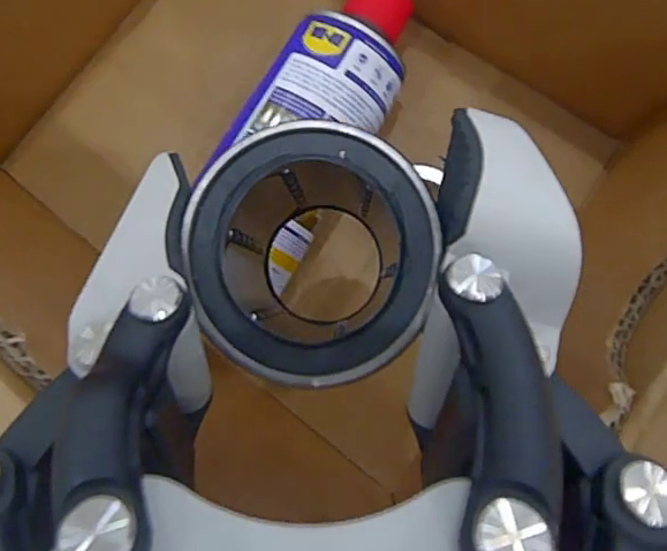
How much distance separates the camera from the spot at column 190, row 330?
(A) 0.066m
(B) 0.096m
B
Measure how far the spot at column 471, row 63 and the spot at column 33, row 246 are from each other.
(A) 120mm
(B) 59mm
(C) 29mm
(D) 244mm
D
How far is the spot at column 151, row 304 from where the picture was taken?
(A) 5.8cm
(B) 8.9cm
B
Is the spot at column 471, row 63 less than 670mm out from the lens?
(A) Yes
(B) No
A
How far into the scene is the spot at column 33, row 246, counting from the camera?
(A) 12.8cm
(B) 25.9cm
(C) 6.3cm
B
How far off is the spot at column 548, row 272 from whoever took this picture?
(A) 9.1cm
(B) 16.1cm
A
